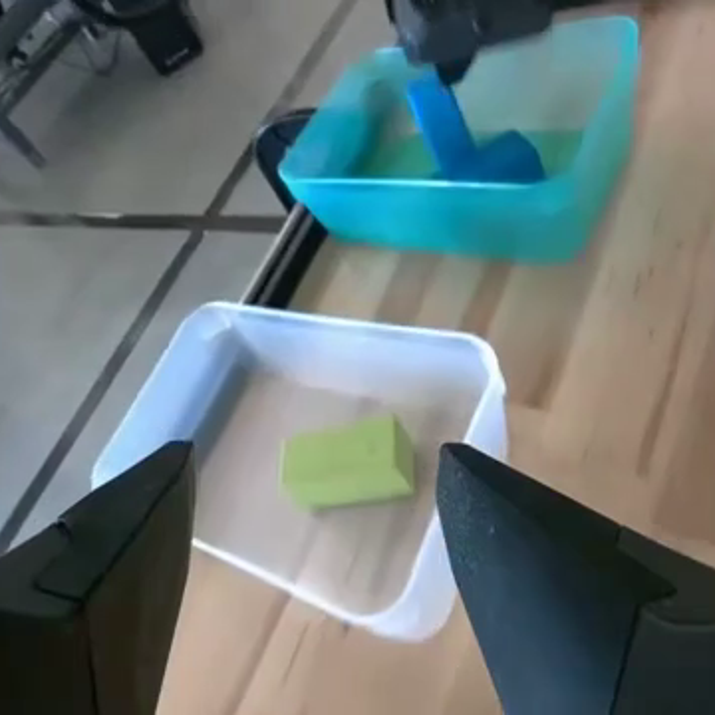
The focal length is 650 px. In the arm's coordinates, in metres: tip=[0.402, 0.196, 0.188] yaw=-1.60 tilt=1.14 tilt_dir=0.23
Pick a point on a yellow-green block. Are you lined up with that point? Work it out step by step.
Yellow-green block: pixel (346, 461)
Where the gripper would land, going straight down: below the picture
Offset right in the picture ≈ -0.061 m
Offset up in the picture ≈ 0.114 m
Picture right, in the arm's axes = (cos(yaw), sin(yaw)) = (cos(-1.60), sin(-1.60)) = (-0.029, -1.000)
Picture up, in the arm's axes = (-sin(yaw), cos(yaw)) = (1.000, -0.029)
Move = offset right * picture right + offset up * picture up = -0.061 * (-0.029, -1.000) + 0.114 * (1.000, -0.029) = (0.116, 0.058) m
Goal = tip + move = (0.402, 0.196) + (0.116, 0.058) = (0.518, 0.254) m
Length of the move = sqrt(0.116^2 + 0.058^2) = 0.130 m
Lined up (within 0.02 m)? 0.130 >= 0.02, so no
